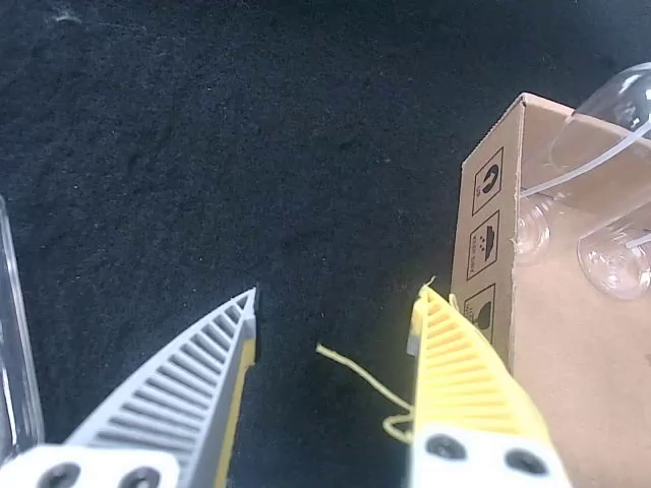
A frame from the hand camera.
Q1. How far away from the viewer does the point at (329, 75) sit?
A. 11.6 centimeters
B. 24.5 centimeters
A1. B

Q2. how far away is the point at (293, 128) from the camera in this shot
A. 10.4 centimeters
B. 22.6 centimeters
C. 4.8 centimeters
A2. B

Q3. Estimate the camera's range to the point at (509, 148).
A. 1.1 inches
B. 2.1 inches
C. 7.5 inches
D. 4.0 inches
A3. C

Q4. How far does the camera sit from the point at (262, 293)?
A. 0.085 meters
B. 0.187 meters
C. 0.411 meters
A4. B

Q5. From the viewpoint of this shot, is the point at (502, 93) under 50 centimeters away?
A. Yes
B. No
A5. A

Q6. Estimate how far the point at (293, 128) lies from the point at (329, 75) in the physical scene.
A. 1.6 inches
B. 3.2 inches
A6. A

